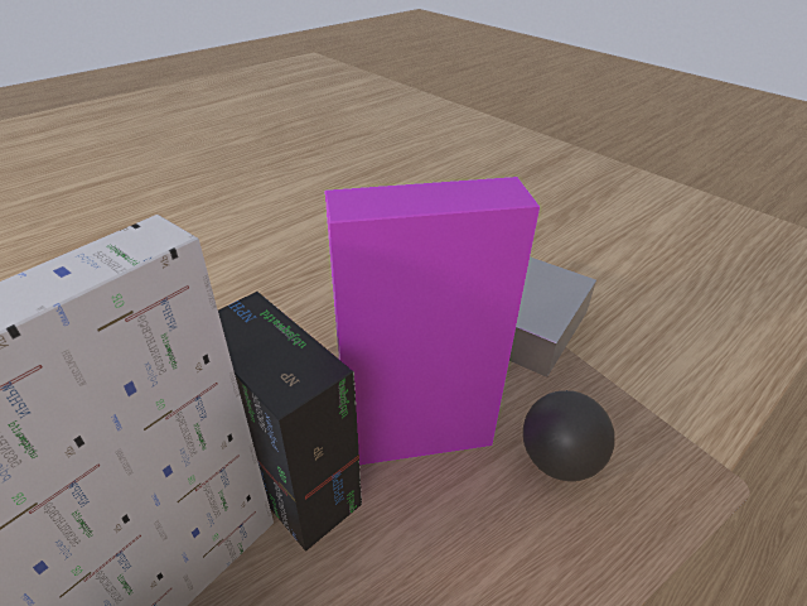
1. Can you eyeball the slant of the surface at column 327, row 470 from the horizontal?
about 90°
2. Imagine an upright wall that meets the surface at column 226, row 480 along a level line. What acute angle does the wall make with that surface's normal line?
about 90°
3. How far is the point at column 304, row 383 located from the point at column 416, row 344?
about 3 inches
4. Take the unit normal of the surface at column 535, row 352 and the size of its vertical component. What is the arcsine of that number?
about 0°
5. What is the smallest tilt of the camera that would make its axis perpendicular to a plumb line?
about 39°
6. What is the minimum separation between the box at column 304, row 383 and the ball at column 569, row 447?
about 5 inches
